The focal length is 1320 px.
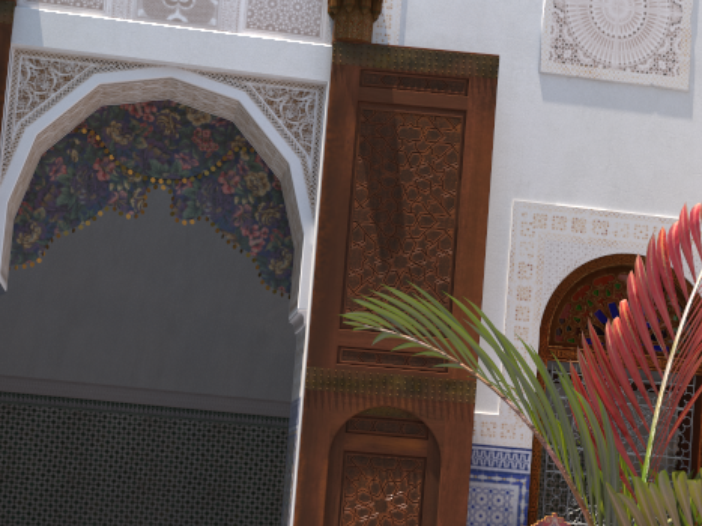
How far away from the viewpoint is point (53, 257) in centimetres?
713

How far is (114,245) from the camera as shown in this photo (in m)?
7.20

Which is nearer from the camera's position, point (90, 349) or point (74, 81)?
point (74, 81)

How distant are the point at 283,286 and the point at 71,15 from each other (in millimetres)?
1192

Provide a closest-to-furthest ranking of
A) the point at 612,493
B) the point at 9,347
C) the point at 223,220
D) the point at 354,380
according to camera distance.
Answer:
the point at 612,493
the point at 354,380
the point at 223,220
the point at 9,347

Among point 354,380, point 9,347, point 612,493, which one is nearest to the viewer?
point 612,493

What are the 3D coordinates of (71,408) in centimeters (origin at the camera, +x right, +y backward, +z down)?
(-151, -701, 78)

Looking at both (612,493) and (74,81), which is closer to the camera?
(612,493)

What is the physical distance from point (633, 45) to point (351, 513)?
6.45 ft

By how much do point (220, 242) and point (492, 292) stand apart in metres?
2.95

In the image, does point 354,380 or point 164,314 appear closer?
point 354,380

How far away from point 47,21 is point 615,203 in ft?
6.80

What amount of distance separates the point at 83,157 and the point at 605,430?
2.22 metres

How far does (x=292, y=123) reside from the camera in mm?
4616

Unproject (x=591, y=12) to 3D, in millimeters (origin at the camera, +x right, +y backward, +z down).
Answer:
(856, -4858, -888)

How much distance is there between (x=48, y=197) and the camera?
4700 millimetres

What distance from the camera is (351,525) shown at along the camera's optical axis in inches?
170

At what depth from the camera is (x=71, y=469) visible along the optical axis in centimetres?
695

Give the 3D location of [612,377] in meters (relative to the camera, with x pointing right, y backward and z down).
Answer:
(0.74, -3.76, 0.33)

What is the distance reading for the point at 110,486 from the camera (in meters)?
6.97

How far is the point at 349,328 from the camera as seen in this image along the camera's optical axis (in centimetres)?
443

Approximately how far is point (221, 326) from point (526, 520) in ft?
10.1

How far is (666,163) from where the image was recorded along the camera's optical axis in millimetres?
4815
